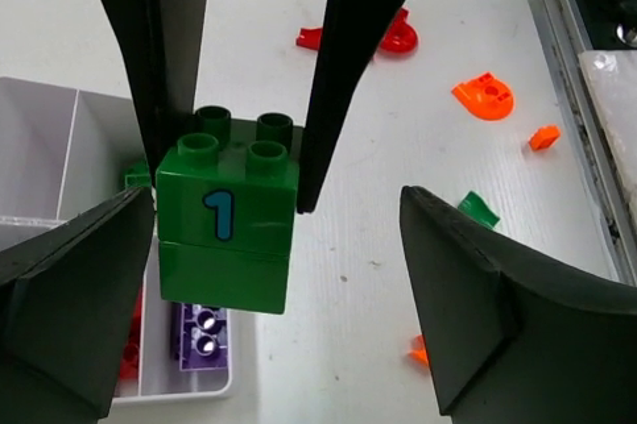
- How wide does the teal-and-green brick at x=228, y=177 measure, in cm? Reply in plain English.
- Around 3.1 centimeters across.
- I'm curious how long the teal-and-green brick at x=228, y=177 is. Answer in cm. Reply in plain English.
- About 4.6 centimeters.
